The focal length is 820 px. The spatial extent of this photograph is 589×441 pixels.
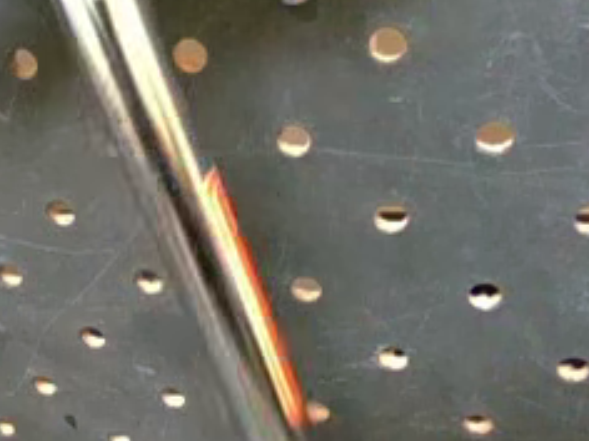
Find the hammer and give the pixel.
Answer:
[158, 173]

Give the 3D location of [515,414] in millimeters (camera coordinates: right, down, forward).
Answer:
(34, 31, 136)

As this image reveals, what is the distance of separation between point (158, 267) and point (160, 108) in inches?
1.29

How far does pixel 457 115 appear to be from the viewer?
0.111 meters

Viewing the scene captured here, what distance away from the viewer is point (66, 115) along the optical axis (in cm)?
12.2

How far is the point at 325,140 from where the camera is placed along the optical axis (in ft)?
0.381

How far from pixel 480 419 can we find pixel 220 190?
0.057 m

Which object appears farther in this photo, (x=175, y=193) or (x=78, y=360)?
(x=78, y=360)

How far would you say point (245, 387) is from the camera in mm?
137

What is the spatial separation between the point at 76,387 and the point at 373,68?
0.085 meters

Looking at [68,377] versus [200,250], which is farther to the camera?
[68,377]

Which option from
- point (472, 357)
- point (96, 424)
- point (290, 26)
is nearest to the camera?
point (290, 26)

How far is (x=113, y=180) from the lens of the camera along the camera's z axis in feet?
0.414

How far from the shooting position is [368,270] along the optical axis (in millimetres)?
126

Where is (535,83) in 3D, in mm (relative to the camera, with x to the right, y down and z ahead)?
(29, -17, 107)

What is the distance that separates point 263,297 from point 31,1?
57 millimetres

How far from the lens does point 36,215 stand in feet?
0.435

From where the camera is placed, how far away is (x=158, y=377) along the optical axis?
0.147 meters
